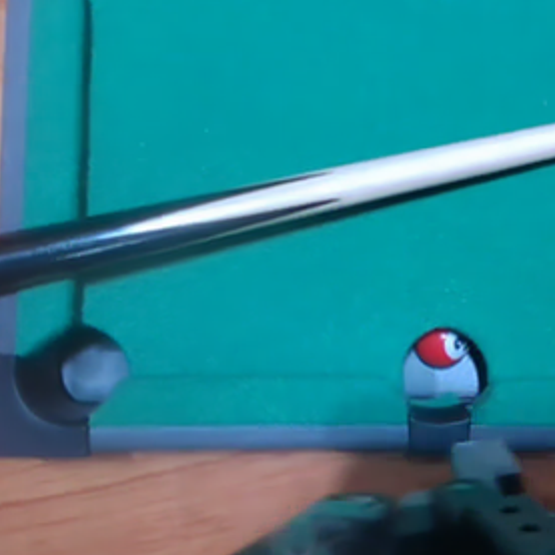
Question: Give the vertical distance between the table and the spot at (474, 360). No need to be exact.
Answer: 4 cm

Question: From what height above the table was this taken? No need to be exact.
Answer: 42 cm

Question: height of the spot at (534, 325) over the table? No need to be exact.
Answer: 5 cm

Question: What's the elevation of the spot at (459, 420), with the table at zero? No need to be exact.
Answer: 7 cm

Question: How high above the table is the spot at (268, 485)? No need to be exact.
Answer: 0 cm

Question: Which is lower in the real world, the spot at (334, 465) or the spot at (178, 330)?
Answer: the spot at (334, 465)

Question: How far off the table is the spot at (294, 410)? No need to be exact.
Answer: 7 cm

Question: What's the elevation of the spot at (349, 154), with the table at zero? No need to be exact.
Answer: 5 cm

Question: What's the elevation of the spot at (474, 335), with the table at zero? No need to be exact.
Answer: 5 cm

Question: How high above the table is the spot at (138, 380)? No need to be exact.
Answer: 6 cm

